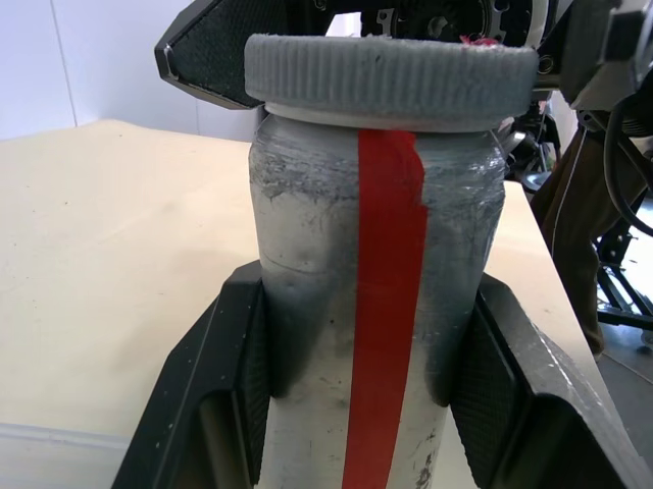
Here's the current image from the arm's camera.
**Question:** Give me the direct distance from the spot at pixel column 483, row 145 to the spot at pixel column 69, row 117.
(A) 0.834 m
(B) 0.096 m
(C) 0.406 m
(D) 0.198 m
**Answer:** A

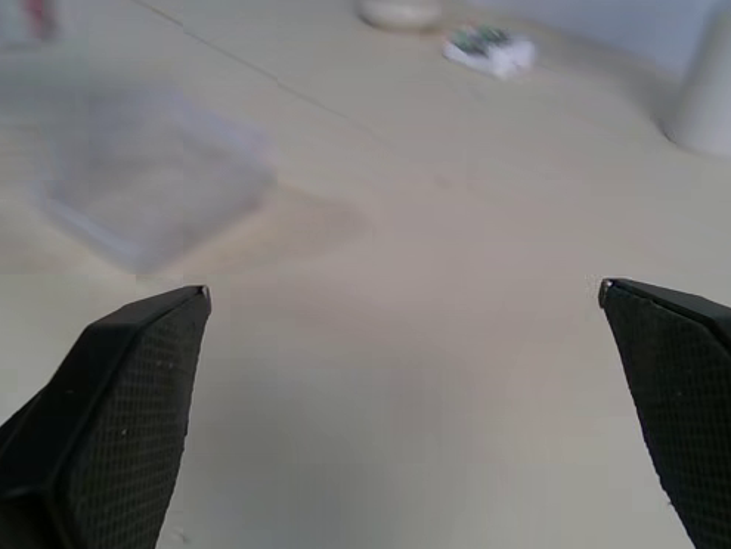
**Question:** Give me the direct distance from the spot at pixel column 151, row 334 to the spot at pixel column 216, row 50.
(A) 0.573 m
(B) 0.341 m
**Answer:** A

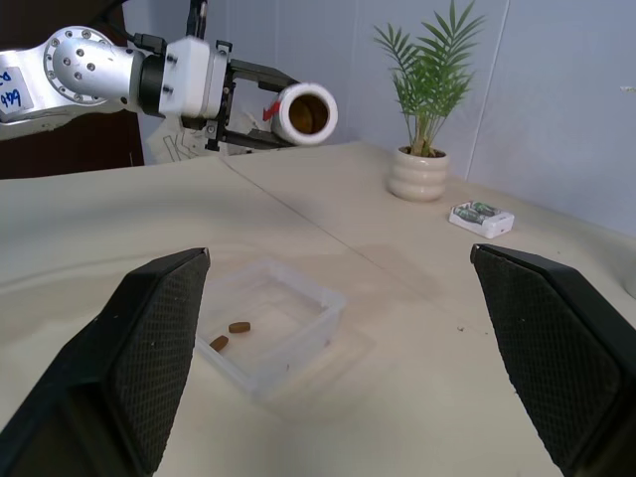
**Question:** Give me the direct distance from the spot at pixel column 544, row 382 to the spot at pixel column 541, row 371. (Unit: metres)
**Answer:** 0.002 m

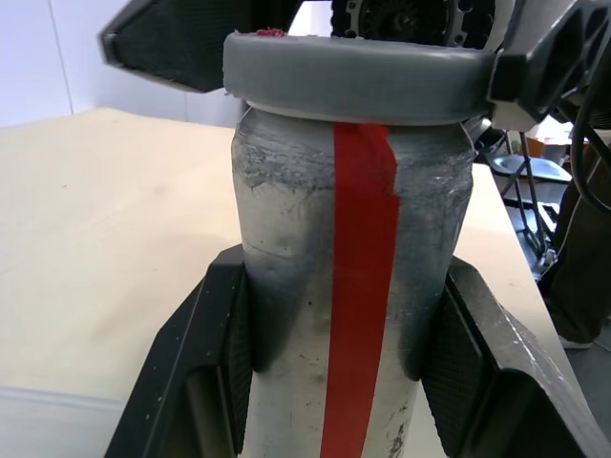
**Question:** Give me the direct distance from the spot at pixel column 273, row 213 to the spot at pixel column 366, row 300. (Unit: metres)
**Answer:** 0.022 m

